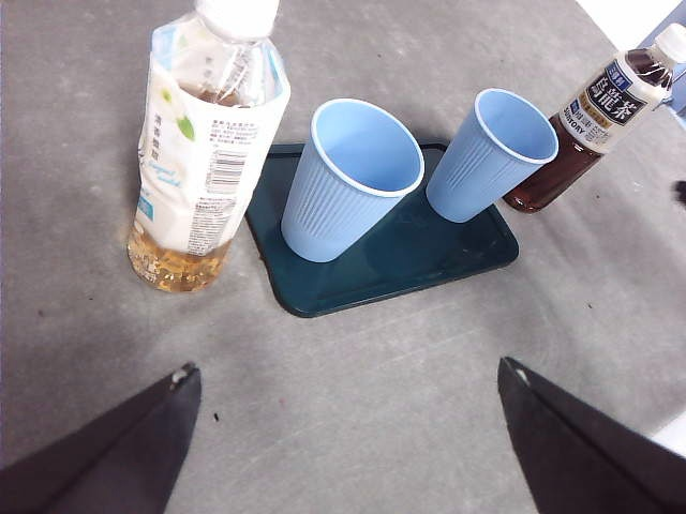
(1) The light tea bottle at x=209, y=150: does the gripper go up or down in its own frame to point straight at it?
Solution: up
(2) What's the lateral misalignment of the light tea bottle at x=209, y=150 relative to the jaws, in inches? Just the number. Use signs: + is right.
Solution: -2.6
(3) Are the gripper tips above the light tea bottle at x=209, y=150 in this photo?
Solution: no
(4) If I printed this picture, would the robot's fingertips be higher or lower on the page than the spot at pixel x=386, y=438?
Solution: higher
